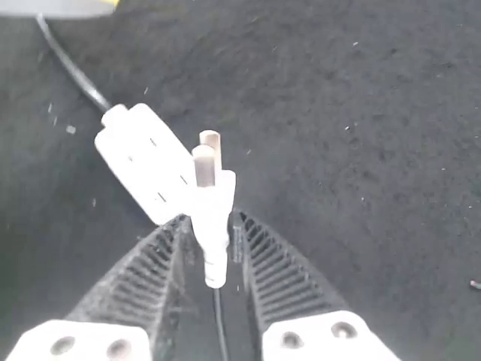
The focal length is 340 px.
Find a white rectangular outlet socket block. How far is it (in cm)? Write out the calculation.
Location: (147, 158)
Opposite edges: (122, 183), (177, 138)
Span in pixels = sqrt((177 - 122)^2 + (183 - 138)^2) = 71 px
Actual span ≈ 3.0 cm
Distance from the camera = focal length * actual span / span in pixels = 340 * 3.0 / 71 = 14.4 cm
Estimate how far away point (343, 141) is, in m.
0.178
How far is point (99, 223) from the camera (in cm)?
16.4
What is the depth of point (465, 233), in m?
0.182
